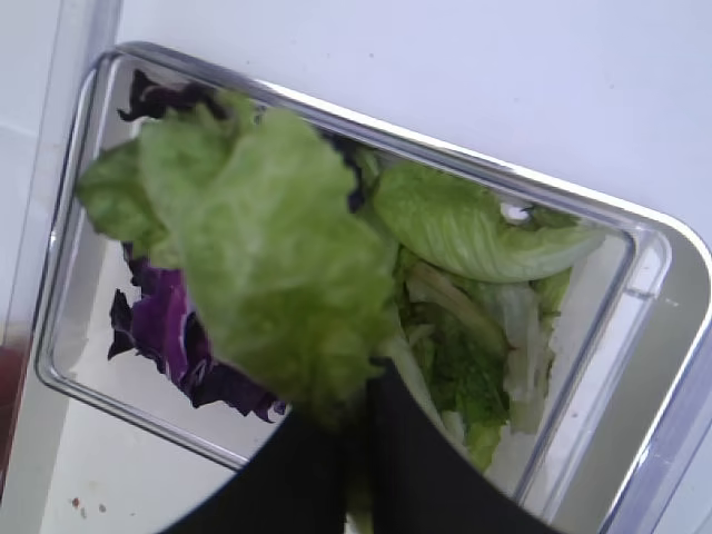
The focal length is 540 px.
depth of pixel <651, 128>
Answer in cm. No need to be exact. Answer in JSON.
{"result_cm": 21}

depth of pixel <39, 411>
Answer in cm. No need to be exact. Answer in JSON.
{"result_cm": 27}

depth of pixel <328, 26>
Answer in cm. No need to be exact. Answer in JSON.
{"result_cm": 22}

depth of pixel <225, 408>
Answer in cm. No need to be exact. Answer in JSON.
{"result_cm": 26}

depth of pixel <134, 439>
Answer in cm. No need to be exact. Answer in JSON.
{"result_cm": 27}

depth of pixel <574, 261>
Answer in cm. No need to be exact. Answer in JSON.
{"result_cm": 19}

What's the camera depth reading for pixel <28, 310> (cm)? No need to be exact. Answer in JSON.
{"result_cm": 27}

